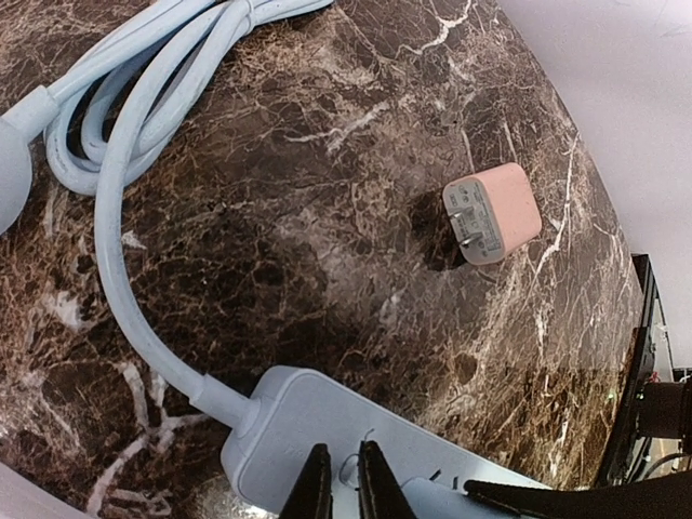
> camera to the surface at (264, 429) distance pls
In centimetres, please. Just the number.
9.2
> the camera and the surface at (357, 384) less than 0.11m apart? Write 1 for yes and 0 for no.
0
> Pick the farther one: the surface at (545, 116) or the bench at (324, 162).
surface at (545, 116)
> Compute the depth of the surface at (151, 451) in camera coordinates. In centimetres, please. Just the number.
9.7
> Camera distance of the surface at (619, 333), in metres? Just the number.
0.293
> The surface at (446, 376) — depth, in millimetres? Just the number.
162
